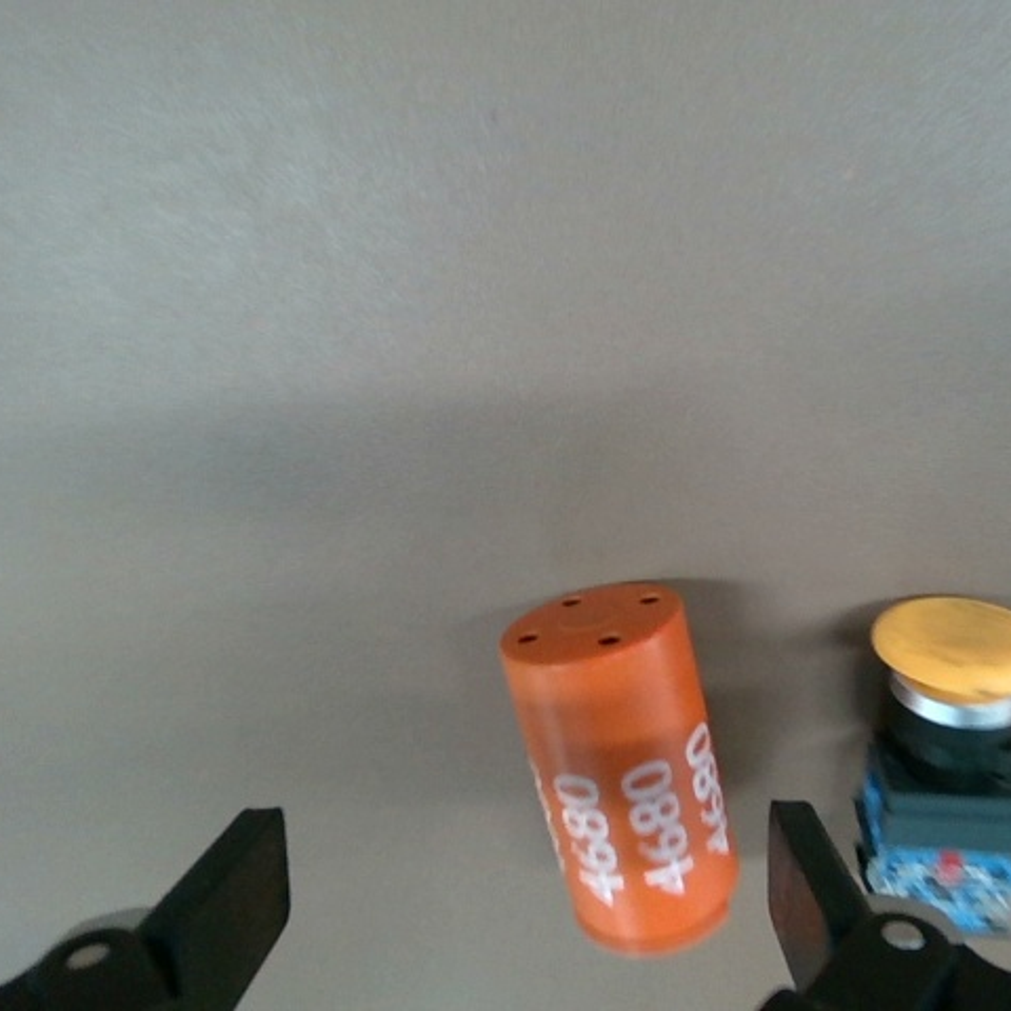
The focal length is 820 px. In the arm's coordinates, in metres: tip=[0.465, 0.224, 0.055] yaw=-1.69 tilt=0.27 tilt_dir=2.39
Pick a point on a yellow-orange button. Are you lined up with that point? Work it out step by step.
Yellow-orange button: at (957, 759)
Where the gripper would land: (554, 758)
Error right in the picture ≈ 0.091 m
Error up in the picture ≈ -0.003 m
Picture right, in the arm's axes = (cos(yaw), sin(yaw)) = (cos(-1.69), sin(-1.69)) = (-0.119, -0.993)
Picture up, in the arm's axes = (-sin(yaw), cos(yaw)) = (0.993, -0.119)
Move = error right · picture right + error up · picture up = 0.091 · (-0.119, -0.993) + (-0.003) · (0.993, -0.119) = (-0.014, -0.090) m
Goal = tip + move = (0.465, 0.224) + (-0.014, -0.090) = (0.451, 0.134) m
Length of the move = √((-0.014)² + (-0.090)²) = 0.091 m
Lined up (within 0.02 m)? 0.091 ≥ 0.02, so no
